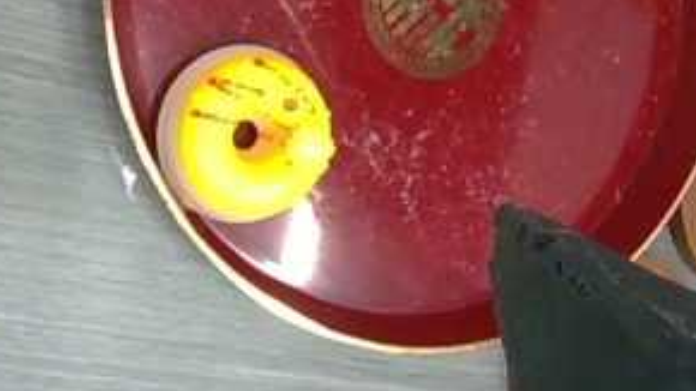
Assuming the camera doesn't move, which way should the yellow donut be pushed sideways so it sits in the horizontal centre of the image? right
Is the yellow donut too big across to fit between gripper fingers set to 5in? No
